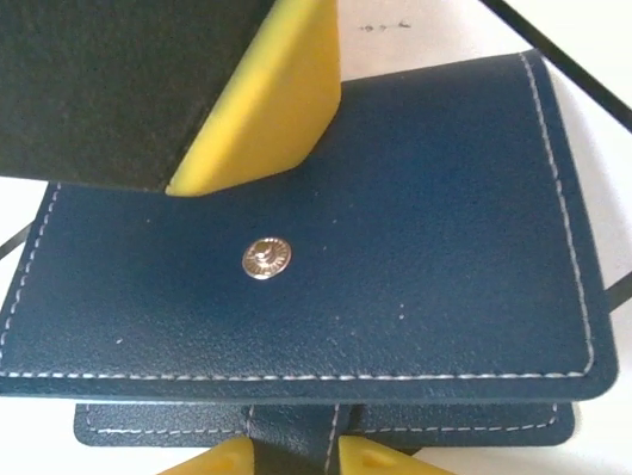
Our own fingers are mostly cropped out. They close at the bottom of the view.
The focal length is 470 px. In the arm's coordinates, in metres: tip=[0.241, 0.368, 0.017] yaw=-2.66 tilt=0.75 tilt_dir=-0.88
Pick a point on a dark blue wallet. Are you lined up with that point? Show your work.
Dark blue wallet: pixel (324, 275)
Where the gripper would land if it went straight down: (299, 464)
Gap right in the picture ≈ 0.009 m
Gap up in the picture ≈ 0.032 m
Picture right, in the arm's axes = (cos(yaw), sin(yaw)) = (cos(-2.66), sin(-2.66)) = (-0.886, -0.463)
Picture up, in the arm's axes = (-sin(yaw), cos(yaw)) = (0.463, -0.886)
Move = gap right · picture right + gap up · picture up = 0.009 · (-0.886, -0.463) + 0.032 · (0.463, -0.886) = (0.007, -0.033) m
Goal = tip + move = (0.241, 0.368) + (0.007, -0.033) = (0.248, 0.335) m
Length of the move = √(0.007² + (-0.033)²) = 0.034 m
Lined up (within 0.02 m)? 0.034 ≥ 0.02, so no
